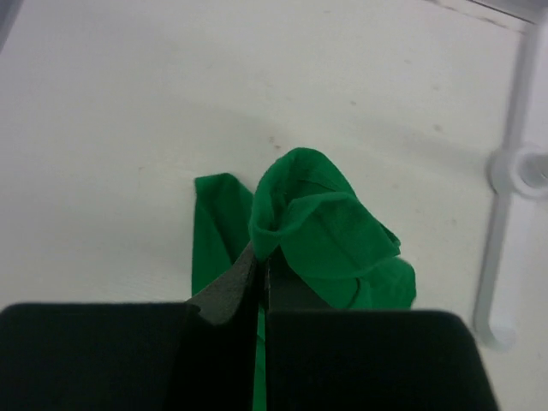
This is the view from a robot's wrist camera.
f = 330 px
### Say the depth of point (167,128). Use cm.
35.5 cm

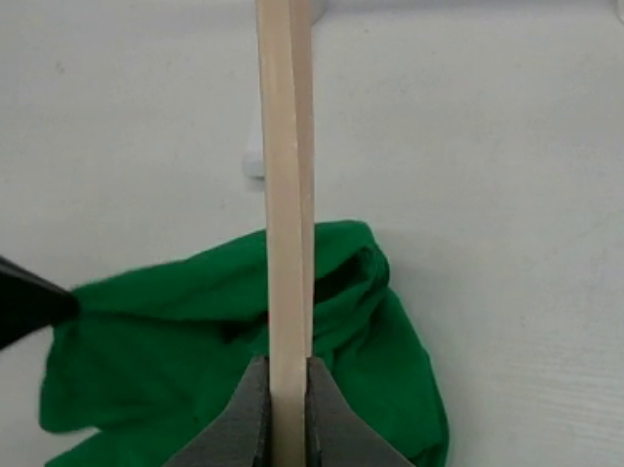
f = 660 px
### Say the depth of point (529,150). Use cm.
48.8 cm

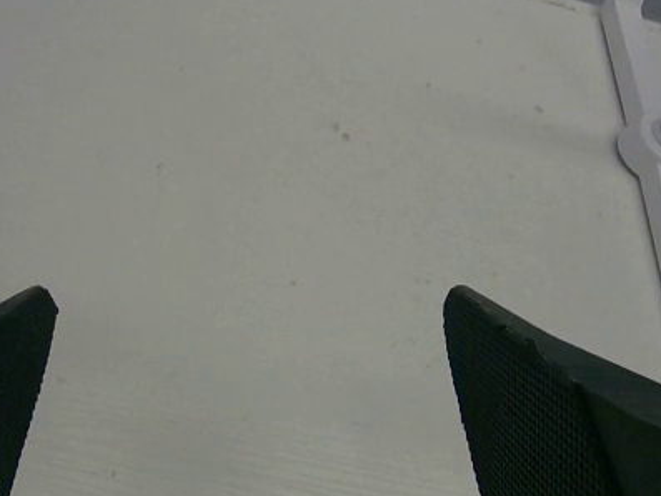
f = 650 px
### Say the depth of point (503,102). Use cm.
55.7 cm

